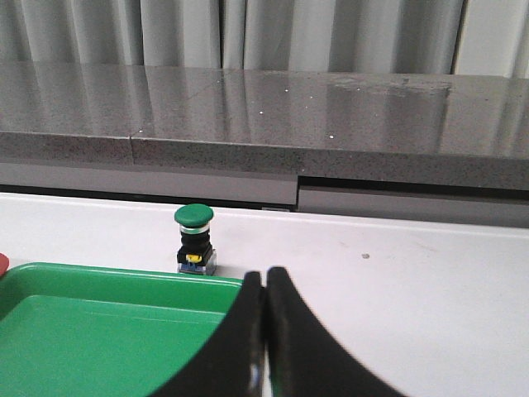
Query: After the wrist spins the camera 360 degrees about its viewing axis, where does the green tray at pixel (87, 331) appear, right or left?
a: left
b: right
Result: a: left
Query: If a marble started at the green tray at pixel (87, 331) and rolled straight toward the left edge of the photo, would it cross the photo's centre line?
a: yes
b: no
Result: b: no
